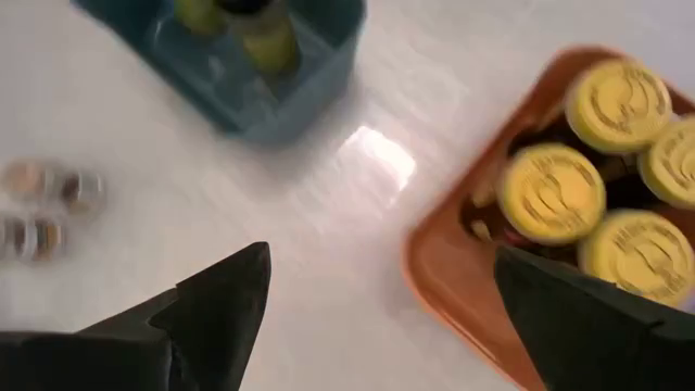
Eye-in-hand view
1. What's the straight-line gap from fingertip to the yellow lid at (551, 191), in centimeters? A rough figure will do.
12 cm.
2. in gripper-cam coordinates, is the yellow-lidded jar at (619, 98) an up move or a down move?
Up.
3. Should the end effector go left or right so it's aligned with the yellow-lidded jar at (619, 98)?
Right.
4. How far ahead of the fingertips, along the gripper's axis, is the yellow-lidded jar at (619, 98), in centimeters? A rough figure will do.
10 cm.
